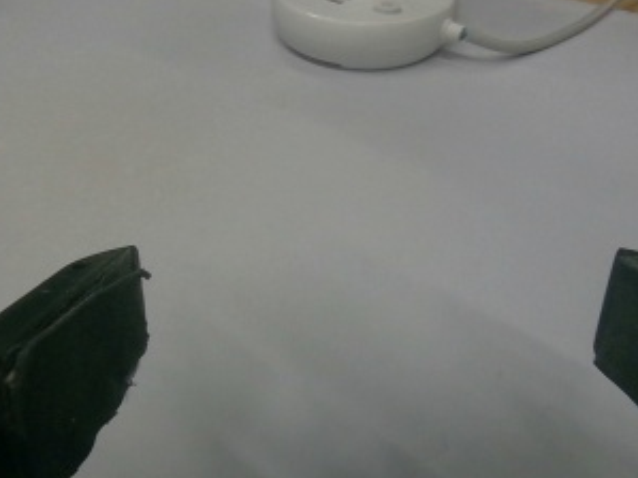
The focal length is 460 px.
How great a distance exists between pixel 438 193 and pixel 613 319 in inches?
4.98

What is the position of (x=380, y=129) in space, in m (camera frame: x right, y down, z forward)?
(0.032, -0.056, 0.237)

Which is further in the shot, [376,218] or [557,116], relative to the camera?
[557,116]

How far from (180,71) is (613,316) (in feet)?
0.868

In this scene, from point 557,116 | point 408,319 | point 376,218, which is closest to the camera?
point 408,319

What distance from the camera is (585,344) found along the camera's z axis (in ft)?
0.502

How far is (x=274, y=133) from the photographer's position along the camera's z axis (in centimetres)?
23.4

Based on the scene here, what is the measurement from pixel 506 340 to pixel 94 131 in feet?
0.706

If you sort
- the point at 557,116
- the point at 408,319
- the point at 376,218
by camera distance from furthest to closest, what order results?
1. the point at 557,116
2. the point at 376,218
3. the point at 408,319

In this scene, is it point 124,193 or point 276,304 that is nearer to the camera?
point 276,304

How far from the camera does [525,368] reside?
14.8 cm

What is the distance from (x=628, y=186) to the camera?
206mm

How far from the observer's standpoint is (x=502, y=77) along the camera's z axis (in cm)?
27.2

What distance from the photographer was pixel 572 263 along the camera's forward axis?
17.7 cm

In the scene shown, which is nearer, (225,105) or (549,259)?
(549,259)

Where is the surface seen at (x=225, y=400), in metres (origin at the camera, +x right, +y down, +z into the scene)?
(-0.029, 0.049, 0.141)

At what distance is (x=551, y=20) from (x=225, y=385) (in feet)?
1.106

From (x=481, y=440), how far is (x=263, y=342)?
0.073m

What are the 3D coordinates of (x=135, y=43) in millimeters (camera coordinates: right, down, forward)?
(-120, -128, 302)

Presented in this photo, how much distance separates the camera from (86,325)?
6.8cm

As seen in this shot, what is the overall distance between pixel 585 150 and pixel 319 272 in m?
0.150

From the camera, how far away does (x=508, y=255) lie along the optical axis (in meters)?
0.179

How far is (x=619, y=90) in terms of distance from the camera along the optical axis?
26.2cm
